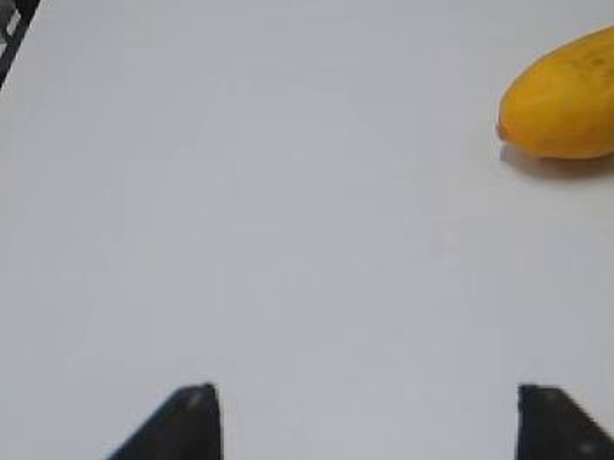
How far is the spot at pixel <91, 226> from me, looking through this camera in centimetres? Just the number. 46
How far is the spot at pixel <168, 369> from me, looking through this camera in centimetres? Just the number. 40
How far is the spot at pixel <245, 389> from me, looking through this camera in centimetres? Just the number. 38
